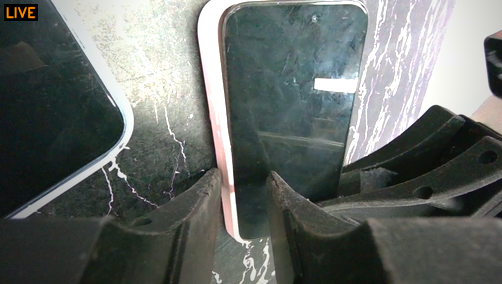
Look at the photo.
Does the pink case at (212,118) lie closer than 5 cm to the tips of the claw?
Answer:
Yes
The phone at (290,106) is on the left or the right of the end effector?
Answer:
right
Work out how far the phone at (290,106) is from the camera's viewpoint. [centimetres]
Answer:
13.5
